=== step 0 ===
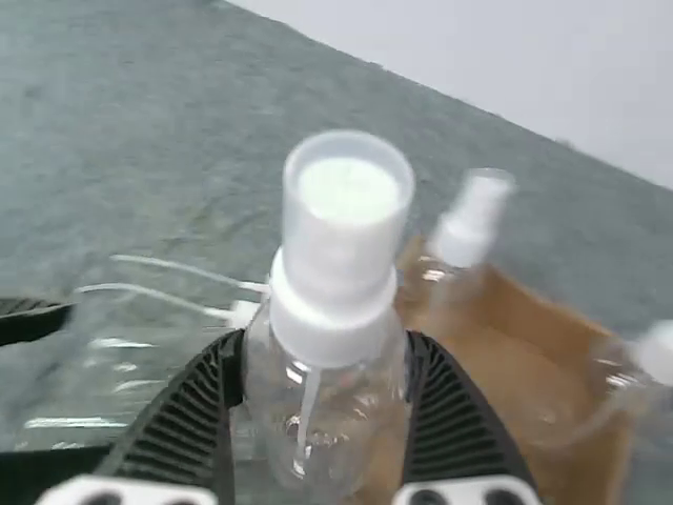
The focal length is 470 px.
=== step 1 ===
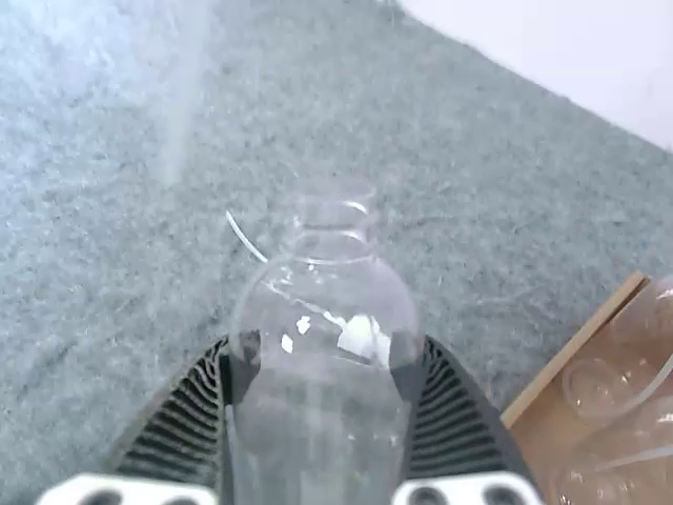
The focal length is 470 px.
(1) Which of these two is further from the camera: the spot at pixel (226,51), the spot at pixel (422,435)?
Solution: spot at pixel (226,51)
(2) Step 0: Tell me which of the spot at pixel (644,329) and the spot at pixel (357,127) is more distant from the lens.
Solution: spot at pixel (357,127)
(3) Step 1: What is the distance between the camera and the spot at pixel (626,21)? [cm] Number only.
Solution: 37
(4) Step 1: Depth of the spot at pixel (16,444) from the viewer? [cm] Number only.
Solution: 23
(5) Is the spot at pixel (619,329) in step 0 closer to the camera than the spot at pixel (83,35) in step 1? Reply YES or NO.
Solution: YES
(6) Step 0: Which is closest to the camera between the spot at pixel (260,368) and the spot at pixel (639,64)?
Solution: spot at pixel (260,368)
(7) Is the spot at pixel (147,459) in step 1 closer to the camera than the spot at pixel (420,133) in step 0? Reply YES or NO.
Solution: YES
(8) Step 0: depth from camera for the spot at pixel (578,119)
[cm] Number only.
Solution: 46
